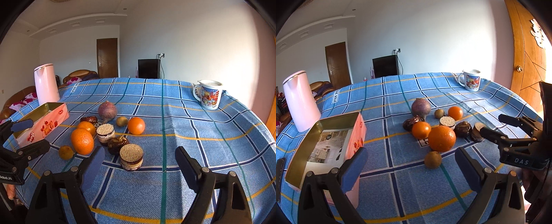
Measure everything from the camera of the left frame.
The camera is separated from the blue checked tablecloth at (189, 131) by 217 millimetres.
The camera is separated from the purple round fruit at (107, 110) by 236 millimetres.
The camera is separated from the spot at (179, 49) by 1183 millimetres.
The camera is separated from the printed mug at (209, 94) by 302 millimetres.
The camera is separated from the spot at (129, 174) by 136 millimetres.
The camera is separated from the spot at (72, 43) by 2730 millimetres.
